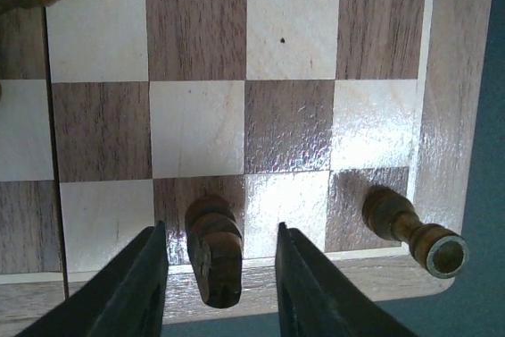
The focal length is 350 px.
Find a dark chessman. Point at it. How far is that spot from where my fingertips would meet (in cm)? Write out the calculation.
Where the fingertips would meet: pixel (223, 245), depth ≈ 9.6 cm
Dark chessman: pixel (213, 248), depth ≈ 9.4 cm
Forward = object depth - fingertip depth = 9.4 - 9.6 = -0.2 cm
Right of the fingertips ≈ -0.3 cm
Down from the fingertips ≈ 0.0 cm
Straight-line distance = √(forward² + right² + down²) = √((-0.2)² + (-0.3)² + 0.0²) = 0.4 cm
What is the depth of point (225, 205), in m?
0.114
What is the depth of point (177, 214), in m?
0.114
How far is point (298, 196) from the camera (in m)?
0.119
